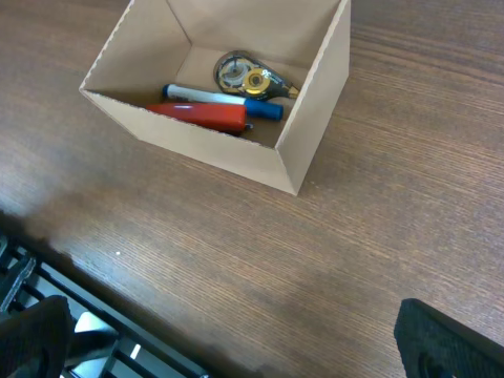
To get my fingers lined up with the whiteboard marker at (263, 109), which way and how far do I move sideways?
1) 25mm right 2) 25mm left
1
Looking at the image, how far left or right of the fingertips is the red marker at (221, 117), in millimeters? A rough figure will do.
15mm left
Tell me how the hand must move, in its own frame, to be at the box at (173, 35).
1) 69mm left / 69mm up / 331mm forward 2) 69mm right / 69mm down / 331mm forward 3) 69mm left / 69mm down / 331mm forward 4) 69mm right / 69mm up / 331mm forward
1
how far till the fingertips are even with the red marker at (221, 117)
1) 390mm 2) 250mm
2
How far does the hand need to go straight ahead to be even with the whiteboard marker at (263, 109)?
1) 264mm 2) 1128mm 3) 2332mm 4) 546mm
1
